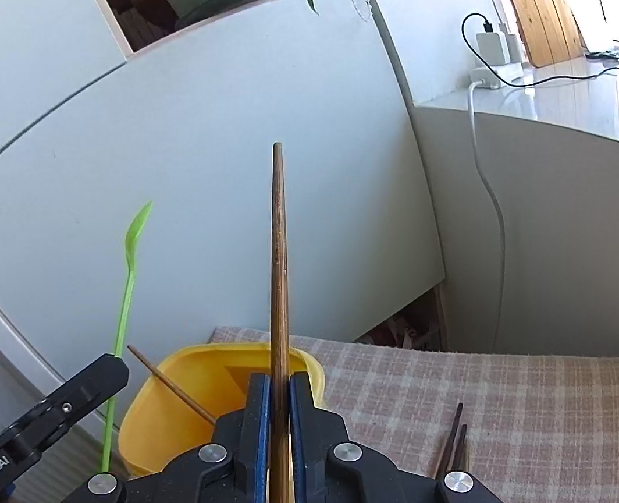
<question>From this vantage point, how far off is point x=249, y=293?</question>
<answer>About 45.6 centimeters.</answer>
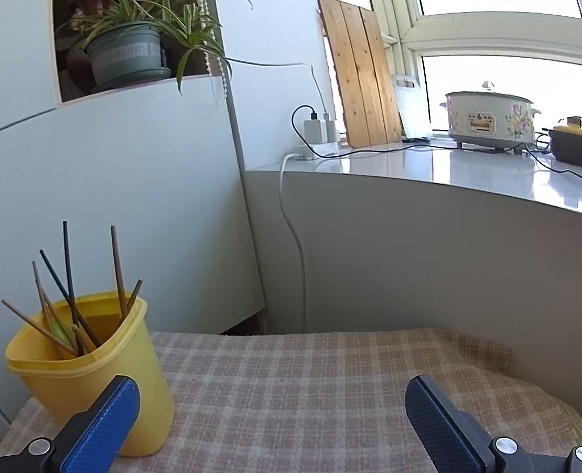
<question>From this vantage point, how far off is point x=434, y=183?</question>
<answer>About 33.9 centimeters.</answer>
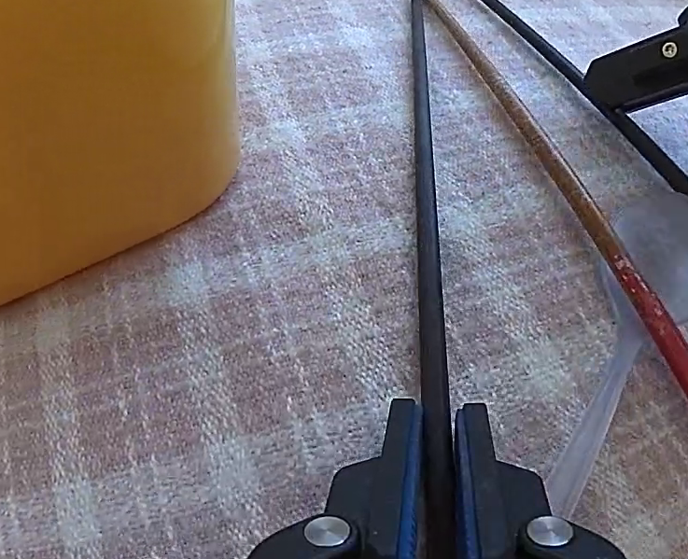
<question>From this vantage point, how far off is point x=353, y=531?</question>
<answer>About 8.0 centimeters.</answer>
